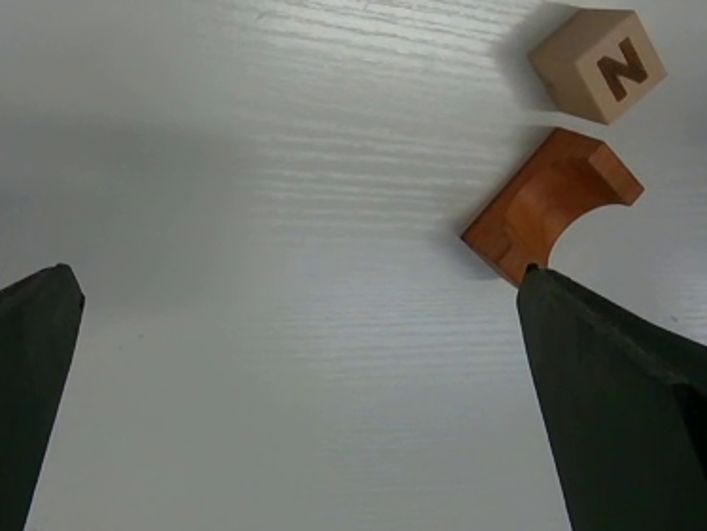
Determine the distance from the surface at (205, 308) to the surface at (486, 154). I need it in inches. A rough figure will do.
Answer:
5 inches
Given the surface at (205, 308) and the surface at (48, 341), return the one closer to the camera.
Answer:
the surface at (48, 341)
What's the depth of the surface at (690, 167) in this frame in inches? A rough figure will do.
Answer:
13 inches
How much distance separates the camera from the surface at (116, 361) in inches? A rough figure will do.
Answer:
11 inches
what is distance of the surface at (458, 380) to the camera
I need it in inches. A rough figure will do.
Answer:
13 inches
